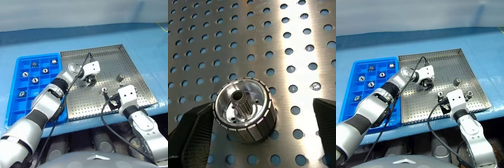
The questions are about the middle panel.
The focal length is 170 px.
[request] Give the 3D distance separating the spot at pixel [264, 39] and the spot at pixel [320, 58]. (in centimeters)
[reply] That's roughly 4.9 centimeters.
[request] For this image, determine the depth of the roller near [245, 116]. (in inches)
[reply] About 4.0 inches.
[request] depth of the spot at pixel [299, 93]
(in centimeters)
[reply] The depth is 12.3 centimeters.
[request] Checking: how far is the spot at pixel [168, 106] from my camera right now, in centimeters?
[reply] I'd estimate 15.0 centimeters.
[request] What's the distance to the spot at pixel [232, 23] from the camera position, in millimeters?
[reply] Close to 169 millimeters.
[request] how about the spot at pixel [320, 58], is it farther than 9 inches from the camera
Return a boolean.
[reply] false
